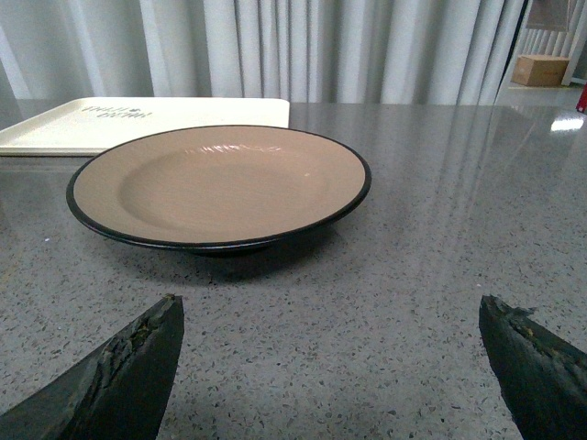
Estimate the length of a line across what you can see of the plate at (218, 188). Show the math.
Physical span ≈ 20.5 cm
Opposite edges: (67, 189), (368, 189)
Apparent span = 368 − 67 = 301 px
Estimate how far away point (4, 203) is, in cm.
33.7
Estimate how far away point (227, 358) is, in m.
0.19
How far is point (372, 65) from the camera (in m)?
0.69
